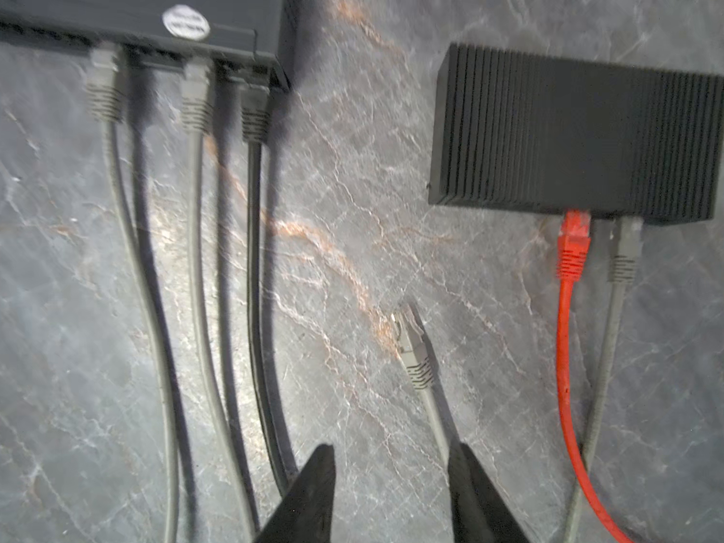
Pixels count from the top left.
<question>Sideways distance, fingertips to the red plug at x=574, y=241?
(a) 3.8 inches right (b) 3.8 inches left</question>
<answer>(a) 3.8 inches right</answer>
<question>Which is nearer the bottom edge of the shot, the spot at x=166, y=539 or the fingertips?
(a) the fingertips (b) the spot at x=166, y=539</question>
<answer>(b) the spot at x=166, y=539</answer>
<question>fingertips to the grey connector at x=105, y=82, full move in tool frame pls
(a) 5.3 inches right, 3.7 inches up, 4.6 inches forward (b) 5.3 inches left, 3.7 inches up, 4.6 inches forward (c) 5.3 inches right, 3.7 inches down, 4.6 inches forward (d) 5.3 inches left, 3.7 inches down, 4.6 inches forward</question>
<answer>(b) 5.3 inches left, 3.7 inches up, 4.6 inches forward</answer>
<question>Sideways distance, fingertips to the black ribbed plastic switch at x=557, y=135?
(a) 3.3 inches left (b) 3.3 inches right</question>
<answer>(b) 3.3 inches right</answer>
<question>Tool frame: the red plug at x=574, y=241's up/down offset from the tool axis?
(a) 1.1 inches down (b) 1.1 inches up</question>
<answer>(b) 1.1 inches up</answer>
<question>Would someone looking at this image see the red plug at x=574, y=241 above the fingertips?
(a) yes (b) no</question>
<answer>(a) yes</answer>
